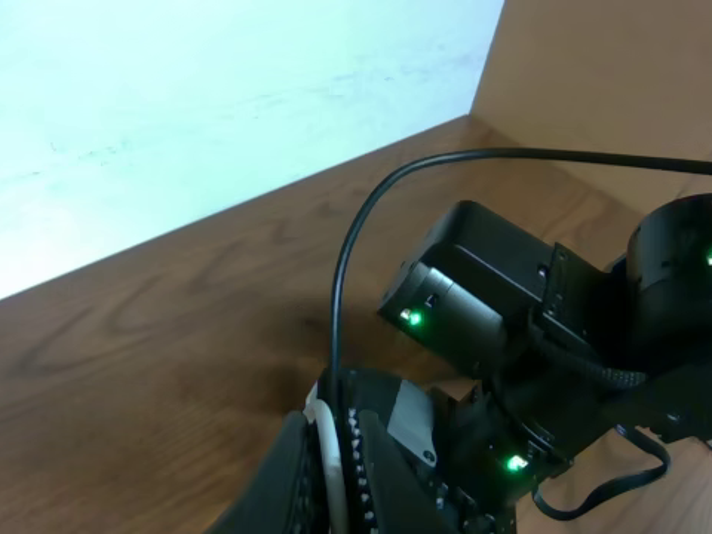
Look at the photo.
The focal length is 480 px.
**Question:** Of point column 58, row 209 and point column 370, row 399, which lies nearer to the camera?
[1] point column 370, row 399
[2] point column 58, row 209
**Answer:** 1

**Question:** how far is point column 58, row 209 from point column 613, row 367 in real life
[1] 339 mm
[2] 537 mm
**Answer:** 2

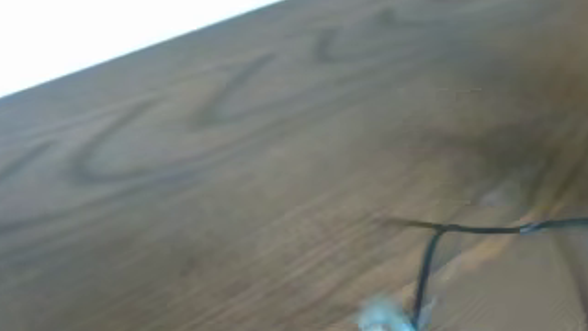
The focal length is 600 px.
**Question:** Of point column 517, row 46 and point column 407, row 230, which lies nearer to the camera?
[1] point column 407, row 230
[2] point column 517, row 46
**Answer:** 1

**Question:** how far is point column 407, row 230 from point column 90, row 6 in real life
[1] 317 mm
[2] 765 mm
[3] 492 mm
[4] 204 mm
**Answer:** 1

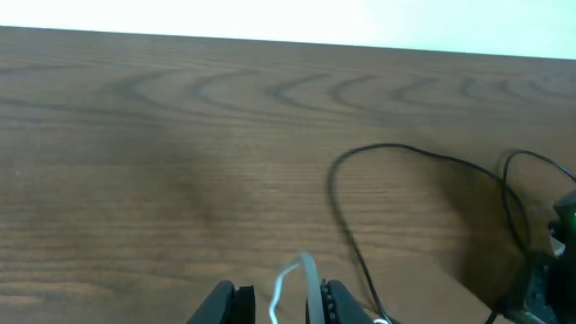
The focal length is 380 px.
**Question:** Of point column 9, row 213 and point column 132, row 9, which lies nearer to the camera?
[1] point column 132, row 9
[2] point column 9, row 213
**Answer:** 2

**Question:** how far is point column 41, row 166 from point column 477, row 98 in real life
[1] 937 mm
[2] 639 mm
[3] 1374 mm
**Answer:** 2

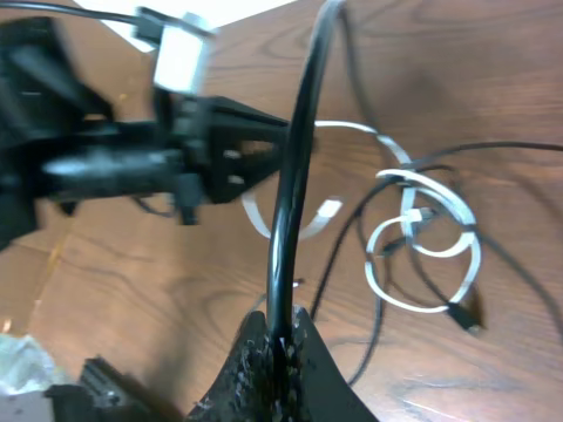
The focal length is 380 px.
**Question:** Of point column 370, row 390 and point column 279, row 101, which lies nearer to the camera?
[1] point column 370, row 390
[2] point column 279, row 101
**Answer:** 1

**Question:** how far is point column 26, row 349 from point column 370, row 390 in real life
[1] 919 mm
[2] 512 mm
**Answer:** 1

